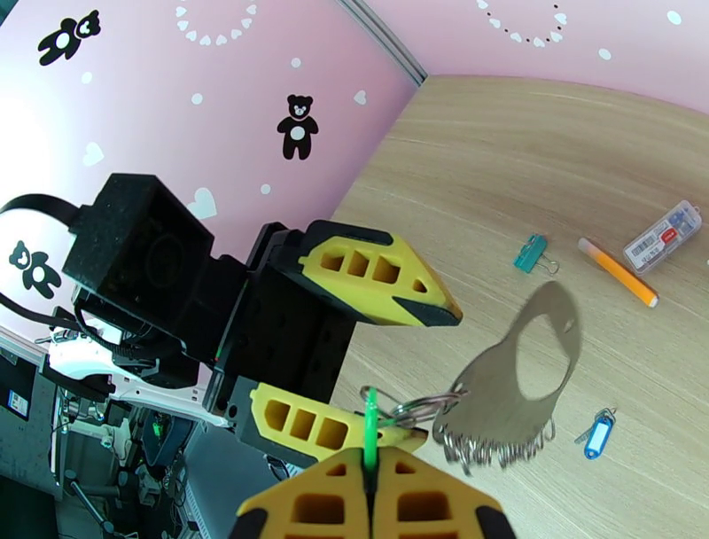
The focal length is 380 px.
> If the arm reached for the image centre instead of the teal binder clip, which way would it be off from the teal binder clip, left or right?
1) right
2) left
2)
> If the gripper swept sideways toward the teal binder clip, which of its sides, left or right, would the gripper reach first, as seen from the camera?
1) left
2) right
1)
